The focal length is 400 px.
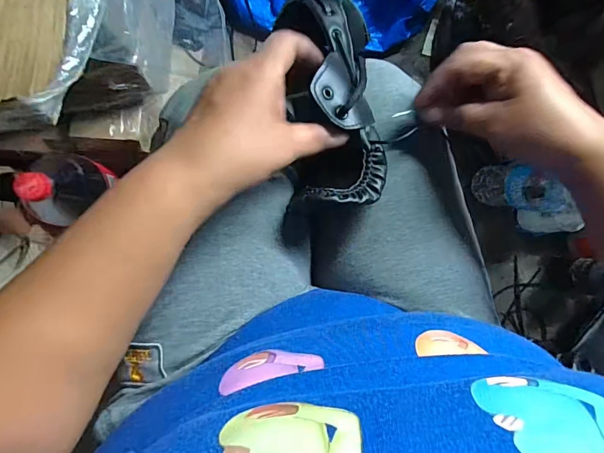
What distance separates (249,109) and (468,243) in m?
0.215

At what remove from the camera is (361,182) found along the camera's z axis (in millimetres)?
306

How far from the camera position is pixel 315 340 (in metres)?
0.231

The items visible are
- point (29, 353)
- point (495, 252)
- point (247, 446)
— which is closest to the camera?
point (247, 446)

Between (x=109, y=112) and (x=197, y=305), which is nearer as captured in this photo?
(x=197, y=305)

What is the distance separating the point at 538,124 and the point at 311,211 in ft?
0.622

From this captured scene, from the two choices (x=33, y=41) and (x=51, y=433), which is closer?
(x=51, y=433)

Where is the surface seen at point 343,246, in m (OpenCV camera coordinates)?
(0.036, 0.017, 0.342)

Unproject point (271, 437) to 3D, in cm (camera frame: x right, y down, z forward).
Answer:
(-1.0, 7.6, 14.9)

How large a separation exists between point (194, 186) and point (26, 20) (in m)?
0.210

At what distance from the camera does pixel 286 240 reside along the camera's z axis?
366 mm

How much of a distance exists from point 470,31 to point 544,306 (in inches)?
21.91

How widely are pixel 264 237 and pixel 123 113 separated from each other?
0.339m

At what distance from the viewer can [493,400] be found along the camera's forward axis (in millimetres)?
155

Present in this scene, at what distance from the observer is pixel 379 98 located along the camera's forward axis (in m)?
0.331

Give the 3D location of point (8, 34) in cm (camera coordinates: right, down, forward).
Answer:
(-21.0, -13.8, 30.1)

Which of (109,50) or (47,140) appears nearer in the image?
(109,50)

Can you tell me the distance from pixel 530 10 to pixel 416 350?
511 millimetres

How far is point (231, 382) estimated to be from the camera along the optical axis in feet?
0.693

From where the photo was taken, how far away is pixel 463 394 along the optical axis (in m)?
0.159

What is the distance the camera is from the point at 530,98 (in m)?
0.256

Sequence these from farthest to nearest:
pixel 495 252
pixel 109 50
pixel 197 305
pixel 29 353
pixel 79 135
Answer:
pixel 495 252 > pixel 79 135 > pixel 109 50 > pixel 197 305 > pixel 29 353

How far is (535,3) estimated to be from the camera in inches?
19.33
